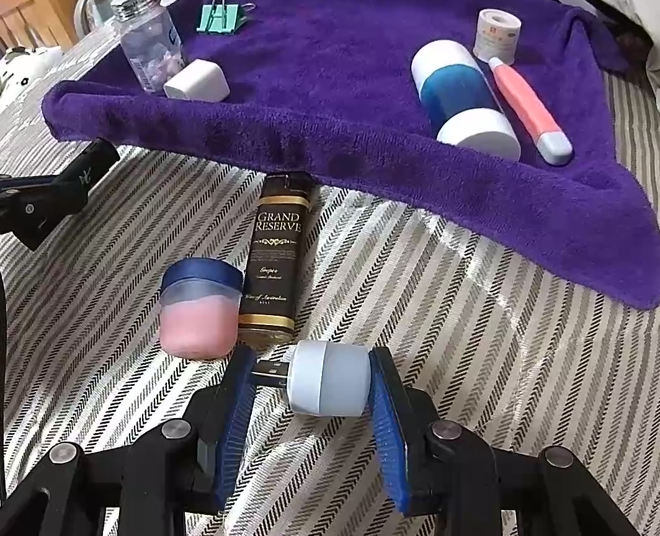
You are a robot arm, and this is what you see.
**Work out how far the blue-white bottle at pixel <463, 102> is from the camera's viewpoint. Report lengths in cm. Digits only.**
14.7

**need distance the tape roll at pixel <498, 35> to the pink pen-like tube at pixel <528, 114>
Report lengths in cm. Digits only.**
6.7

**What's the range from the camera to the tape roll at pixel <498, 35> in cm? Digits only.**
19.0

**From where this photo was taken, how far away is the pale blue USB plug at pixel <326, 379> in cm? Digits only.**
10.6

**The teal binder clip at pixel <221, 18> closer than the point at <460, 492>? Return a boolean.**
False

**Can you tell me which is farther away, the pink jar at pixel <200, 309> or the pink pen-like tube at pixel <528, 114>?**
pink pen-like tube

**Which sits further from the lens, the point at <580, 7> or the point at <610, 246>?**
point at <580, 7>

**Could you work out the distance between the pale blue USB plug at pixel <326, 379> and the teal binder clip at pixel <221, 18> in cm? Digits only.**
29.6

